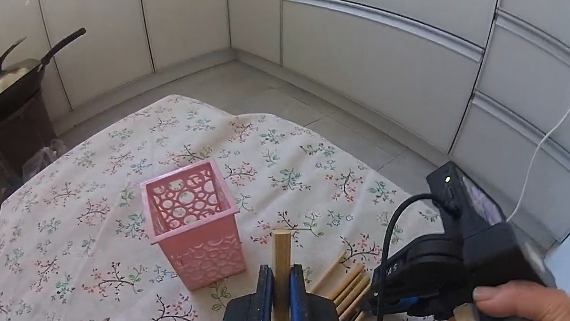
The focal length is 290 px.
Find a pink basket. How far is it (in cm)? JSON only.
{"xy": [191, 208], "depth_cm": 29.7}
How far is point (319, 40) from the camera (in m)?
0.890
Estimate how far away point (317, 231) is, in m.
0.345
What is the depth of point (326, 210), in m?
0.367
